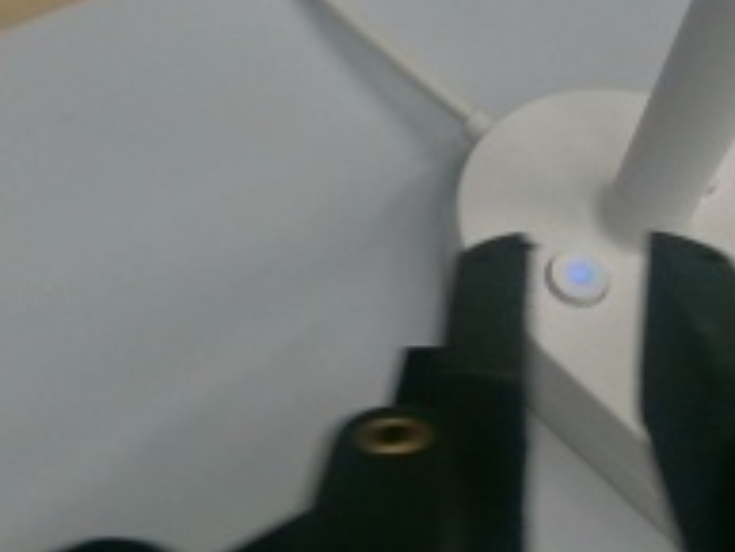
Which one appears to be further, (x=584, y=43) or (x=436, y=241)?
(x=584, y=43)

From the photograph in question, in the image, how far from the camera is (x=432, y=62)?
0.943ft

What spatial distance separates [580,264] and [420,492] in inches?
5.97

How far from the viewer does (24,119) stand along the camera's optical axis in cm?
26.9

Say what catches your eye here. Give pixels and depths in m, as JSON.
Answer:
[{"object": "lit blue button", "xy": [576, 276], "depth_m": 0.204}]

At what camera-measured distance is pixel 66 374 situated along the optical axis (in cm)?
22.5

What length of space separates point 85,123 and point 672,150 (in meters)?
0.179

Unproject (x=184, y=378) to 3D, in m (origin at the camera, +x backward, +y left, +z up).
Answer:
(-0.225, 0.046, -0.026)

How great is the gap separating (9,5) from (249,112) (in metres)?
0.113

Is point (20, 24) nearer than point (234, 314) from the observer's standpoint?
No

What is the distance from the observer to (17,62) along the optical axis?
0.923 ft

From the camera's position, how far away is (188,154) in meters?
0.263

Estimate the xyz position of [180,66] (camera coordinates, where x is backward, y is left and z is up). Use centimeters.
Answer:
(-28.2, 5.9, 6.9)

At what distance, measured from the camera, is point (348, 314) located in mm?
235

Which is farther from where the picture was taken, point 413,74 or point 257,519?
point 413,74

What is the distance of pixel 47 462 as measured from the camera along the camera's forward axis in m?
0.213

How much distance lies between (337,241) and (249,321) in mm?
35

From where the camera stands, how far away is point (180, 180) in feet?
0.846
